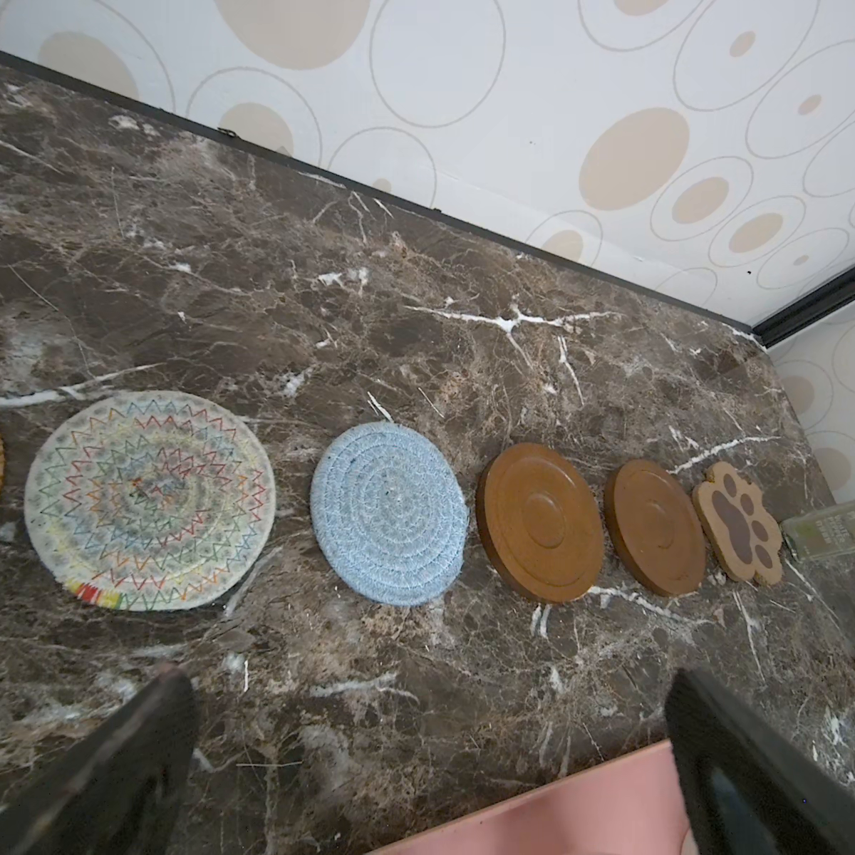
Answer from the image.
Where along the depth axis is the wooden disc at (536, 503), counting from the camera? The camera is 35.1 centimeters from the wooden disc at (536, 503).
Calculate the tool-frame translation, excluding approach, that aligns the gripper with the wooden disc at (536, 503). In the gripper's own frame, pointing the fingers straight at the wooden disc at (536, 503) calls for a shift of 7.9 centimeters right and 11.5 centimeters down.
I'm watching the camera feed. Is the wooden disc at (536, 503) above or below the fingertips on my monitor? In the photo, the wooden disc at (536, 503) is above the fingertips.
